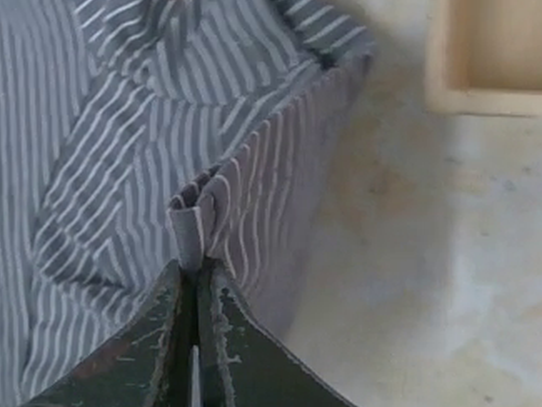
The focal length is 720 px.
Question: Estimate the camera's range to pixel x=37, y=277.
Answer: 33.4 centimetres.

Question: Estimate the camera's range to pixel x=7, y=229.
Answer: 33.2 centimetres.

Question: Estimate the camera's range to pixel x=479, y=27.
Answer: 23.9 centimetres.

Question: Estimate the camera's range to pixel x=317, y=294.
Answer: 28.0 centimetres.

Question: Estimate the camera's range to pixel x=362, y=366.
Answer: 27.8 centimetres.

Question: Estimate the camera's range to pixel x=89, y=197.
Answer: 31.3 centimetres.

